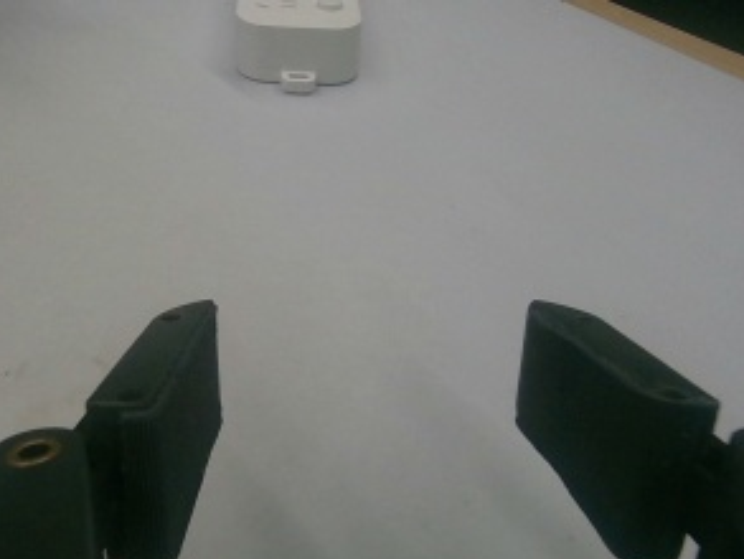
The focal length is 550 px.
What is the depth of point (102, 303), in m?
0.193
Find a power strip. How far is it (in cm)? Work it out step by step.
Position in the image: (298, 39)
Edge pixels: (234, 47), (359, 47)
Span in pixels = 359 - 234 = 125 px
Physical span ≈ 6.6 cm
Depth = focal length · physical span / span in pixels = 550 · 6.6 / 125 = 29.0 cm
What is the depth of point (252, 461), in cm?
16.0
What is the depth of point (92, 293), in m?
0.196
